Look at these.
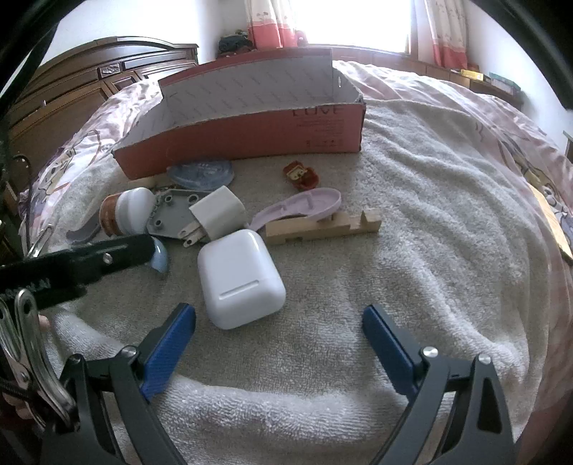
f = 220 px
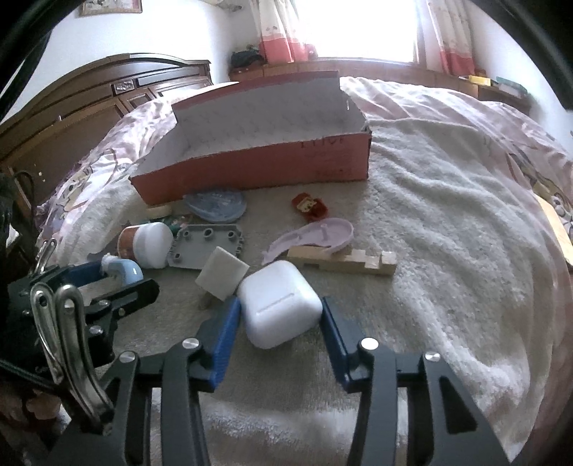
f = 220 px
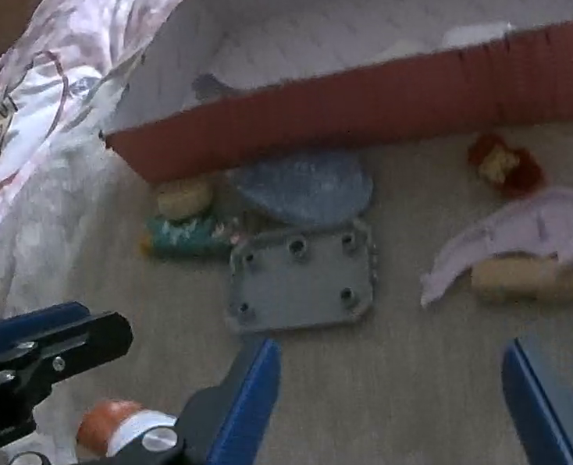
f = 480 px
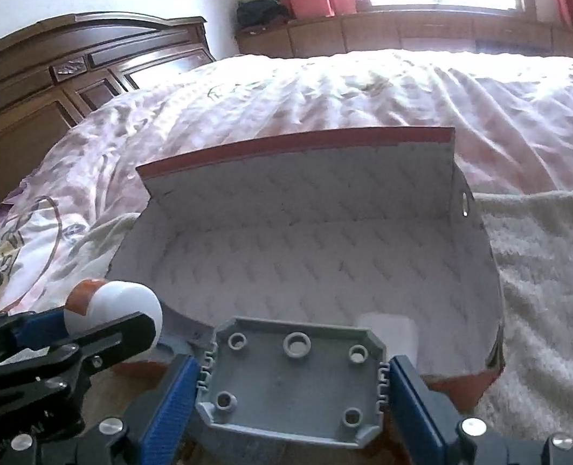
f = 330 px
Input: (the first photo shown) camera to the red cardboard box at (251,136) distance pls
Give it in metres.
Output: Looks like 0.170 m.
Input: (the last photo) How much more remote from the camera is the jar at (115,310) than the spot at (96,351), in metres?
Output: Something like 0.027 m.
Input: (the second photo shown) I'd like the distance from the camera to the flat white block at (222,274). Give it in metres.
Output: Roughly 0.138 m.
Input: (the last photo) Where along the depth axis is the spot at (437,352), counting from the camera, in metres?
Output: Close to 0.179 m.
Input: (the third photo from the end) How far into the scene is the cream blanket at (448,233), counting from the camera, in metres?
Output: Somewhere near 0.143 m.
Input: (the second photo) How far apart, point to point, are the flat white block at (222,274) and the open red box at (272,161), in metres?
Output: I'd say 0.110 m.
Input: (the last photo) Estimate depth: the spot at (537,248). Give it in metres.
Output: It's roughly 0.211 m from the lens.
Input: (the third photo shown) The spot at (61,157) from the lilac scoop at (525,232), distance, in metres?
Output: It comes to 0.364 m.
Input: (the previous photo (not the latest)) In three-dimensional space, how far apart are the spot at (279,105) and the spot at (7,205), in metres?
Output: I get 0.361 m.
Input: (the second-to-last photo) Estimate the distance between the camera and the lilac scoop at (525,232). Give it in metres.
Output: Estimated at 0.155 m.
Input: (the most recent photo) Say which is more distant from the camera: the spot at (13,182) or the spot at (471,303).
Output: The spot at (13,182) lies farther out.
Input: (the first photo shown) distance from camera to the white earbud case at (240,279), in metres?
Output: Around 0.110 m.
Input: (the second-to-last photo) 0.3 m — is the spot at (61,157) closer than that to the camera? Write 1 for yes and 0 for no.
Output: 0
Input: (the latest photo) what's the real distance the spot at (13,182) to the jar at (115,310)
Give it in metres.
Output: Around 0.939 m.
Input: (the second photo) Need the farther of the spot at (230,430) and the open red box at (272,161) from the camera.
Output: The open red box at (272,161) is farther.
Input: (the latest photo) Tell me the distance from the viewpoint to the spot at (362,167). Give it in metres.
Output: I'd estimate 0.246 m.
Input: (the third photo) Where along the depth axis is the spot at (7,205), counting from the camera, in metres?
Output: 0.431 m or so.
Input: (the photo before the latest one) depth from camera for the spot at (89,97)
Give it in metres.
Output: The depth is 0.486 m.
